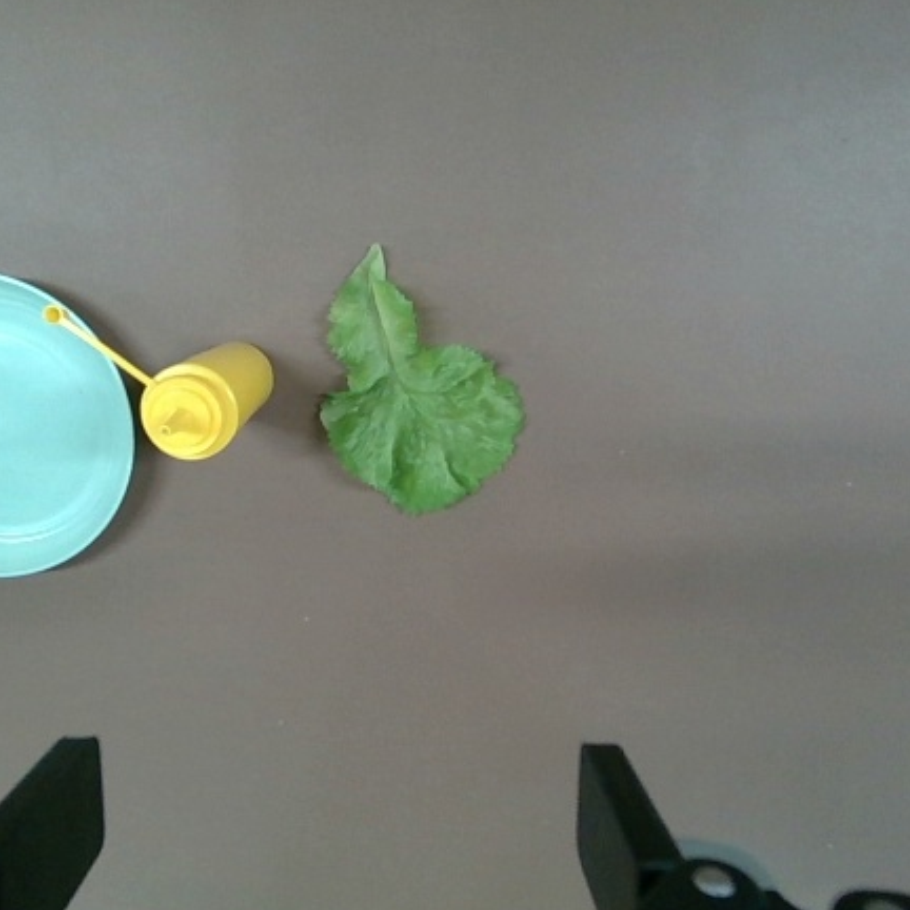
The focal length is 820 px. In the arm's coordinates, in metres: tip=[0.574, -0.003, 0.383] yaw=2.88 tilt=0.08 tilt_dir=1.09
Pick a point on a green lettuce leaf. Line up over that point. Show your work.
Green lettuce leaf: at (426, 424)
Where the gripper would land: (388, 448)
Offset right in the image ≈ 0.024 m
Offset up in the image ≈ 0.015 m
Image right, in the arm's axes = (cos(yaw), sin(yaw)) = (cos(2.88), sin(2.88)) = (-0.966, 0.259)
Image up, in the arm's axes = (-sin(yaw), cos(yaw)) = (-0.259, -0.966)
Move = offset right × image right + offset up × image up = 0.024 × (-0.966, 0.259) + 0.015 × (-0.259, -0.966) = (-0.027, -0.008) m
Goal = tip + move = (0.574, -0.003) + (-0.027, -0.008) = (0.547, -0.011) m
Length of the move = √((-0.027)² + (-0.008)²) = 0.028 m
Lined up to begin with (within 0.02 m)? 0.028 ≥ 0.02, so no
